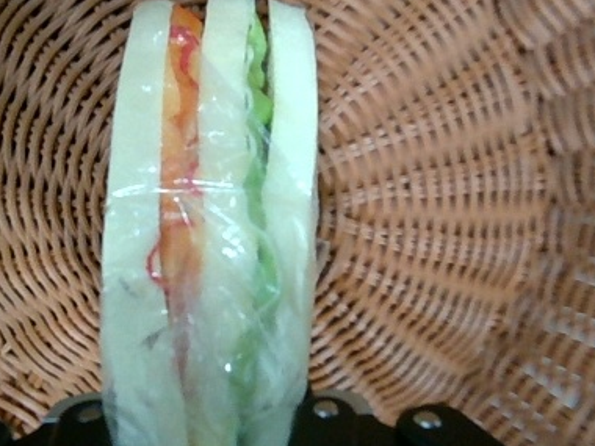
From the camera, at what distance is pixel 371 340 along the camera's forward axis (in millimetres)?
226

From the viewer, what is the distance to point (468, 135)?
20.2cm

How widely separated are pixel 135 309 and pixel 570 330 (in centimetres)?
14.9

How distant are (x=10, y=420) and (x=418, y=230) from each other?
165 mm

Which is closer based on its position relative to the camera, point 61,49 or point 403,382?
point 61,49

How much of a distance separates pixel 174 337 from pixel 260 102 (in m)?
0.06

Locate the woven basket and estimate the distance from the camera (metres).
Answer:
(542,100), 0.201 metres

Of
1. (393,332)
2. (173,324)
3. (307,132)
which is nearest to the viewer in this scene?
(173,324)

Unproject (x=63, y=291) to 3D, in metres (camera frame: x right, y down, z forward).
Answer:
(-0.085, 0.025, 0.223)

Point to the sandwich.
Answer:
[210,255]

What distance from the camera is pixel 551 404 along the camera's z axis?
20.7 cm

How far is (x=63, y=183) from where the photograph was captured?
211 millimetres

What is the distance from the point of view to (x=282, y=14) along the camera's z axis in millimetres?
162

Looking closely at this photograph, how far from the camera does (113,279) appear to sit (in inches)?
5.05

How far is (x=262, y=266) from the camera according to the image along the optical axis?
13.4cm

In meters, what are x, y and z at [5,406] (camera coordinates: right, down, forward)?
(-0.108, 0.067, 0.230)

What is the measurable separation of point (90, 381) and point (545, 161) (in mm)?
184

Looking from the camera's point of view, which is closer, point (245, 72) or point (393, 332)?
point (245, 72)

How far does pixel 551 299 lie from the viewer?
21.4cm
